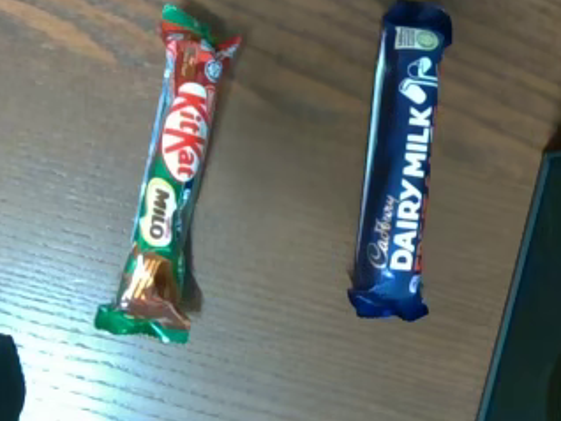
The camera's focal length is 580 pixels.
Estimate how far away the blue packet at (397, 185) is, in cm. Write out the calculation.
Physical size ~ 14.2 cm
Opposite edges: (386, 316), (413, 2)
Apparent size = sqrt((413 - 386)**2 + (316 - 2)**2) = 315 px
Distance = focal length * physical size / apparent size = 580 * 14.2 / 315 = 26.1 cm
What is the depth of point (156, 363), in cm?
25.9
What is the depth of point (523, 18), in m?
0.291
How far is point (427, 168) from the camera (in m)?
0.255
